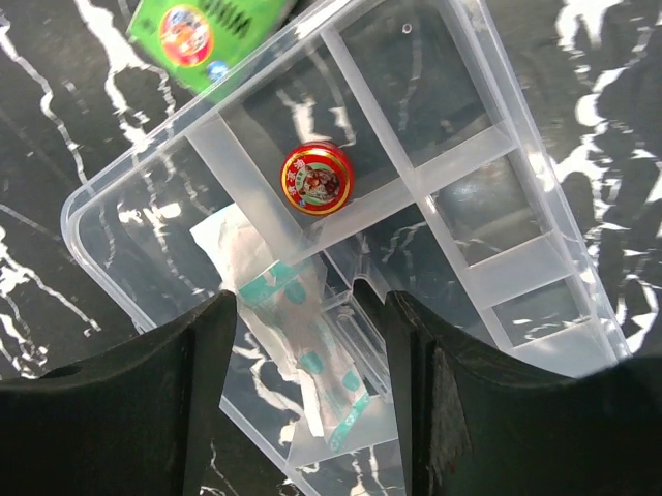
nearer to lens (point x=243, y=341 / point x=624, y=258) - Point x=624, y=258
closer to camera (point x=162, y=49 vs point x=372, y=261) - Point x=162, y=49
distance between point x=84, y=18 and point x=624, y=258 - 20.7 centimetres
real distance point x=372, y=261 to point x=427, y=275 - 2.2 centimetres
larger camera distance point x=427, y=275 or point x=429, y=440 - Point x=427, y=275
